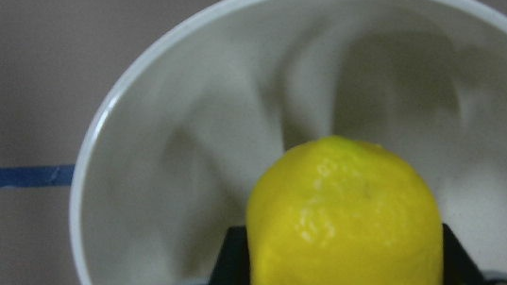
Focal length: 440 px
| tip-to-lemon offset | Right 0.0 centimetres, up 2.0 centimetres, back 2.8 centimetres |
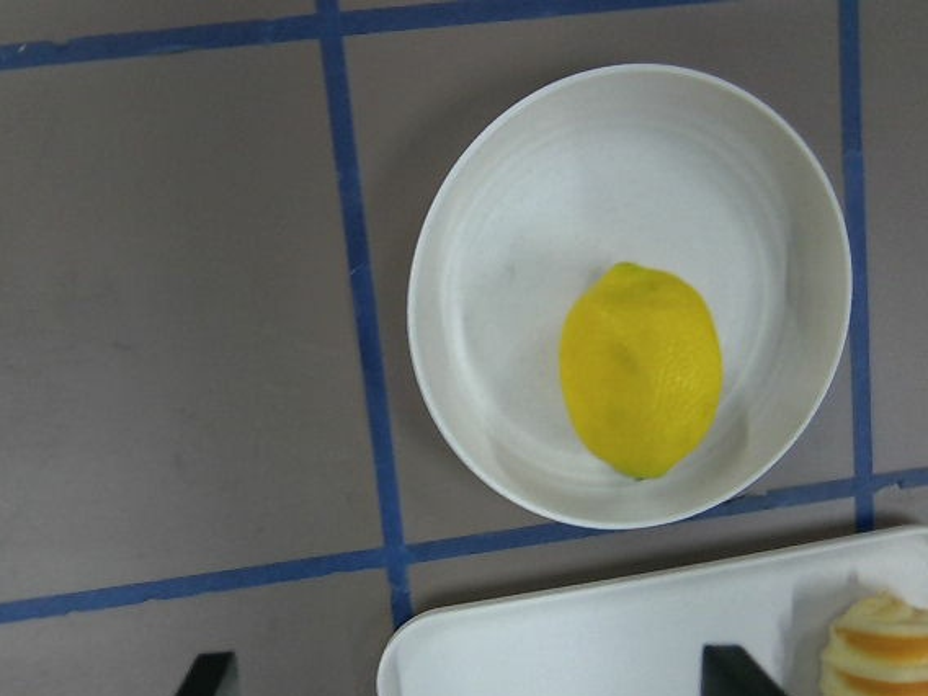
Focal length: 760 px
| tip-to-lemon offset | Right 7.7 centimetres, up 5.1 centimetres, forward 13.7 centimetres |
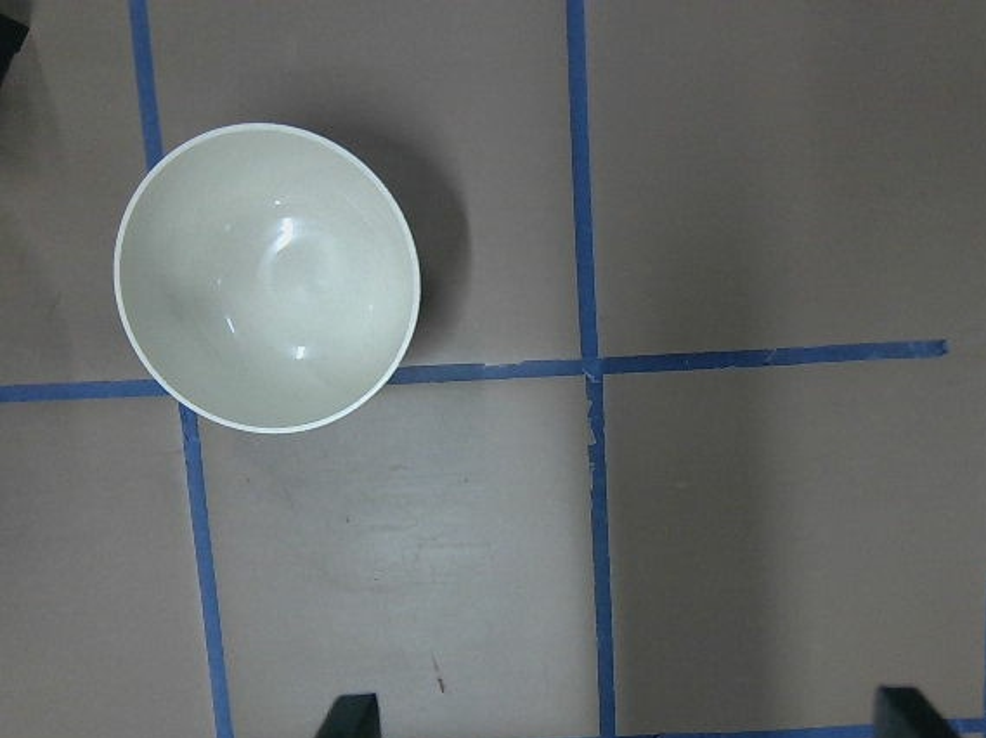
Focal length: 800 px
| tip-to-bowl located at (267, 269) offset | Left 18.2 centimetres, up 10.9 centimetres, forward 31.4 centimetres |
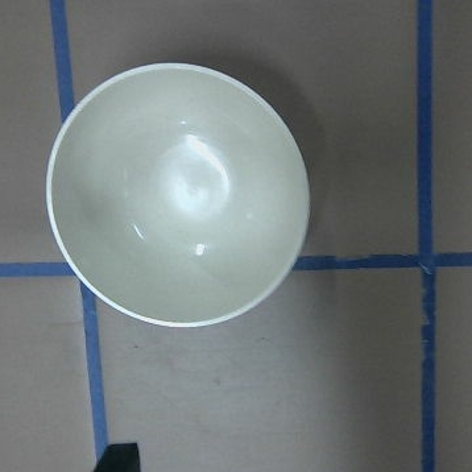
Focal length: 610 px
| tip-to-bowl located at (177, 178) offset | Left 8.3 centimetres, up 6.6 centimetres, forward 27.0 centimetres |
